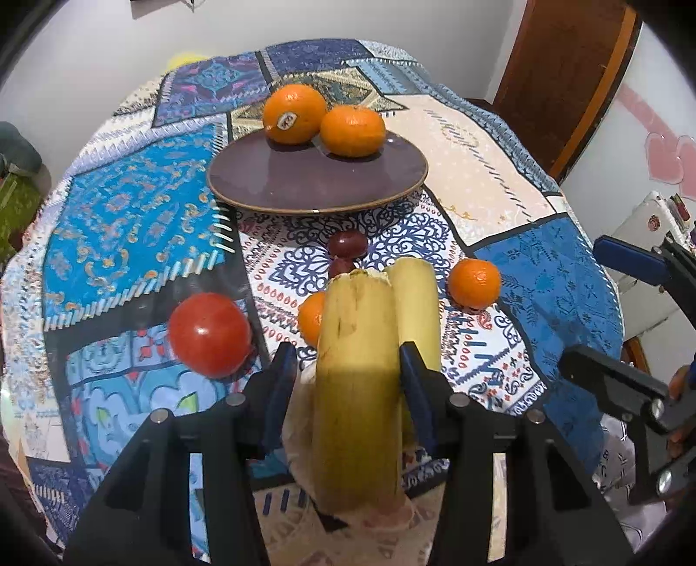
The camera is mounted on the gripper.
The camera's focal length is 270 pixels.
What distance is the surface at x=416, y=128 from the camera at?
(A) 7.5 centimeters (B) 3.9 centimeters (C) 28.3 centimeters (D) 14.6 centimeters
C
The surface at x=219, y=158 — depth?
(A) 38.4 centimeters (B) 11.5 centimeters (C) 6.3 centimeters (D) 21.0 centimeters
D
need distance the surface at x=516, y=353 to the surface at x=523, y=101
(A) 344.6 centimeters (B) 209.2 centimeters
B
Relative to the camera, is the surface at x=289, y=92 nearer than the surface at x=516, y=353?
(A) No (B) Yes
A
